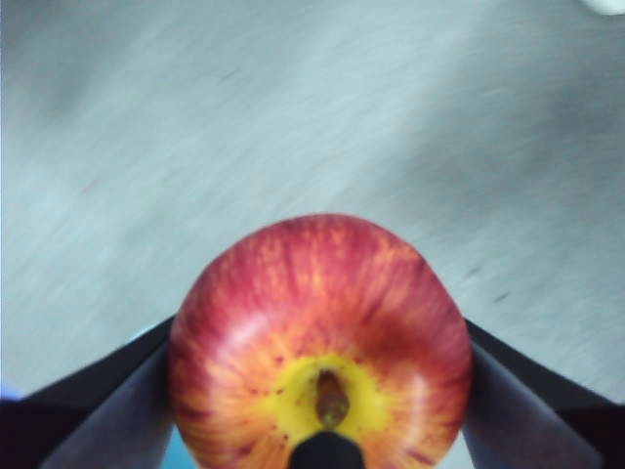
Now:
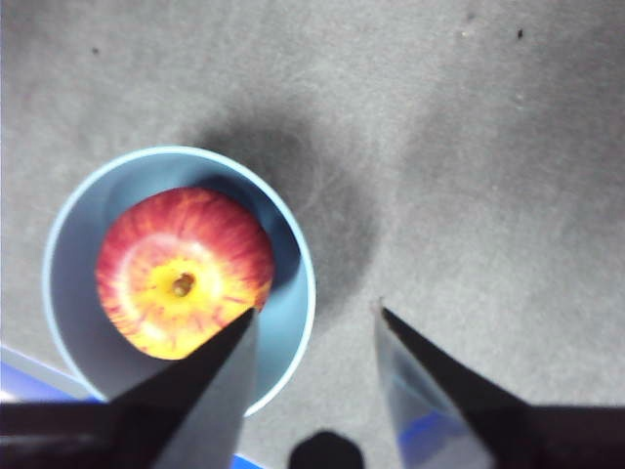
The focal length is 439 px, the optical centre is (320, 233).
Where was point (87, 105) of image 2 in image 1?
[151, 215]
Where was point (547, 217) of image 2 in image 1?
hidden
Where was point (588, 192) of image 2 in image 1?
hidden
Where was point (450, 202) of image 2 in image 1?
hidden
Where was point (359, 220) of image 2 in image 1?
hidden
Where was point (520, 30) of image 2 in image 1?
[502, 296]
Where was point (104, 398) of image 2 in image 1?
on the gripper
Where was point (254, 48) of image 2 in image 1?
hidden
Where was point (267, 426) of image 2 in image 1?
out of view
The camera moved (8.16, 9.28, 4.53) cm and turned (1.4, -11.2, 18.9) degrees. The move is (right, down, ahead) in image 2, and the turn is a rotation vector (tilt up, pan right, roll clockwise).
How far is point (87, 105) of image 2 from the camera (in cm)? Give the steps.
In image 1: (151, 215)
Lens distortion: small
Without the rotation = (151, 215) rotated by (-1.4, 11.2, -18.9) degrees = (247, 265)
Disparity in x = 247 - 87 = 160 px
Pixels from centre = 247 - 320 = -73 px
Depth = (focal length × move right - pixels from centre × move ahead) / disparity = (439 × 8.16 - (-73) × 4.53) / 160 = (3582.24 - (-330.69)) / 160 = 3912.93 / 160 = 24.5 cm
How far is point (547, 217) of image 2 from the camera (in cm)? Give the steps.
In image 1: hidden, so can't triangulate
Depth ≈ 21.2 cm
